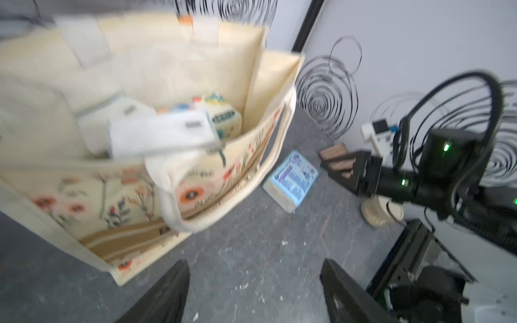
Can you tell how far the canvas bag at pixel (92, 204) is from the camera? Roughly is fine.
0.15 meters.
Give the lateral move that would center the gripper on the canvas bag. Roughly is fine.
Left 0.14 meters.
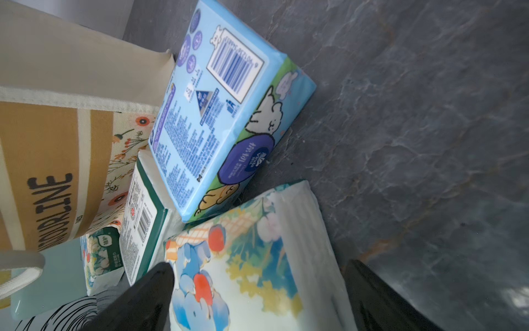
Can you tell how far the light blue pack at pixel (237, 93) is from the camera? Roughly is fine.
0.10 meters.
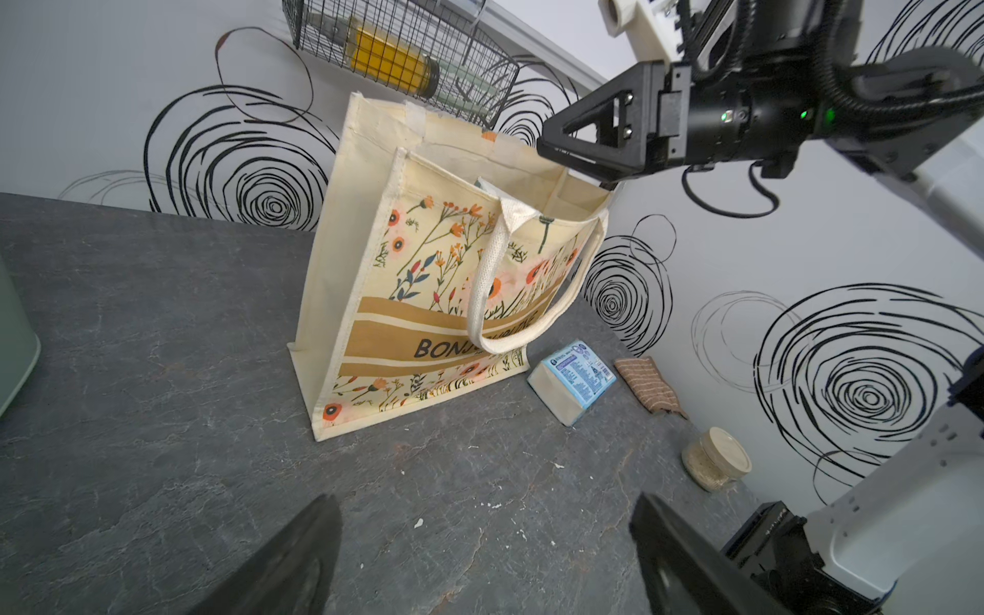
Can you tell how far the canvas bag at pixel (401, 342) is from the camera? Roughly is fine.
0.35 meters.
